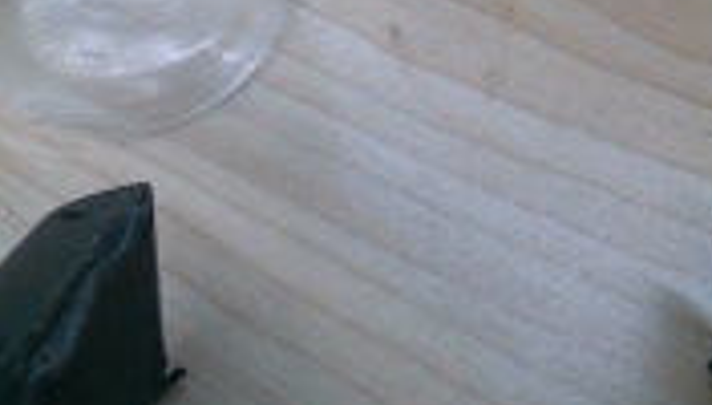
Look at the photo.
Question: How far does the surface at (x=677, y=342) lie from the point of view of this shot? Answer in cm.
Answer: 11

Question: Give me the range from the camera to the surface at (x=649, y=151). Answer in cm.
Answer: 12

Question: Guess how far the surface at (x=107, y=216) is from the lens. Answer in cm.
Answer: 8

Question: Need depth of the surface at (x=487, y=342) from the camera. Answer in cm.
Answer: 11

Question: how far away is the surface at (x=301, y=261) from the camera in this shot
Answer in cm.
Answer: 11

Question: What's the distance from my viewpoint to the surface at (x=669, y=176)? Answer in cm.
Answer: 12

